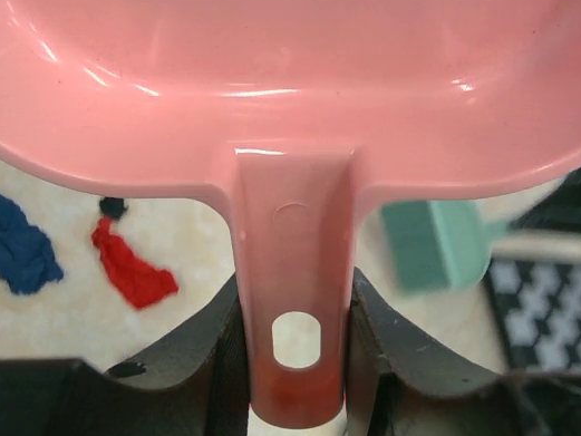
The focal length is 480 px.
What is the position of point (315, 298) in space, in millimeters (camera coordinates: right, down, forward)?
(6, 18, 111)

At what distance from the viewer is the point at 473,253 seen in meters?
0.545

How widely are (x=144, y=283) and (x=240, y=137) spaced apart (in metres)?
0.433

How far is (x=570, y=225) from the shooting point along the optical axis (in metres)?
0.473

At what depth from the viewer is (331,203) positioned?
0.332 ft

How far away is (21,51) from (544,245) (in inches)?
30.73

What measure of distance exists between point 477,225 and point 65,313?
44.5 cm

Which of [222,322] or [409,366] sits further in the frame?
[222,322]

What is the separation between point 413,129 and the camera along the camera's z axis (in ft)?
0.343

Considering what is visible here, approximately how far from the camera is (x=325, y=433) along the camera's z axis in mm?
499

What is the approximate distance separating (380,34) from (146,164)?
5.8 centimetres

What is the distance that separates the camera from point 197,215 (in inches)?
22.70

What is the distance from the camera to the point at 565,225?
475mm

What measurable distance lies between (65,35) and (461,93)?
0.090 metres

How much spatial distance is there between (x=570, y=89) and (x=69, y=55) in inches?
4.22

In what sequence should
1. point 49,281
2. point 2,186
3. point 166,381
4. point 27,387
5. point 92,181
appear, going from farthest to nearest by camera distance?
point 2,186
point 49,281
point 92,181
point 166,381
point 27,387

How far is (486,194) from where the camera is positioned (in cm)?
9.3

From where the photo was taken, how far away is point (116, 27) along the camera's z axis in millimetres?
106

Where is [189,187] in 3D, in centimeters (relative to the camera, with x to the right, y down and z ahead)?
(-2.0, -0.6, 9.6)

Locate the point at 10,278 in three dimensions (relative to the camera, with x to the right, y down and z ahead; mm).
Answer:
(-272, 58, 470)

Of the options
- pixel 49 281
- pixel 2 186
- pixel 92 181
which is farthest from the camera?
pixel 2 186

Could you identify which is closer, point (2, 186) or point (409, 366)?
point (409, 366)

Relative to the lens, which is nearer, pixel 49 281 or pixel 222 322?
pixel 222 322
